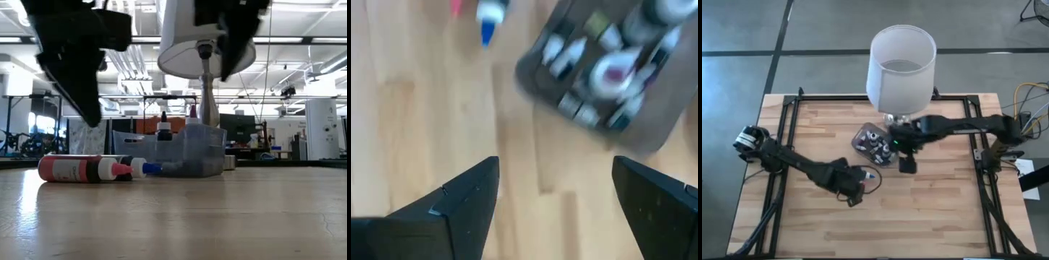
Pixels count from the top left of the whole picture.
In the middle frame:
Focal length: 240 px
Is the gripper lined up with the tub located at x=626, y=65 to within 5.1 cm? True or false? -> false
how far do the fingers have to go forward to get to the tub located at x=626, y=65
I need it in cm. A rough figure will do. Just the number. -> 16
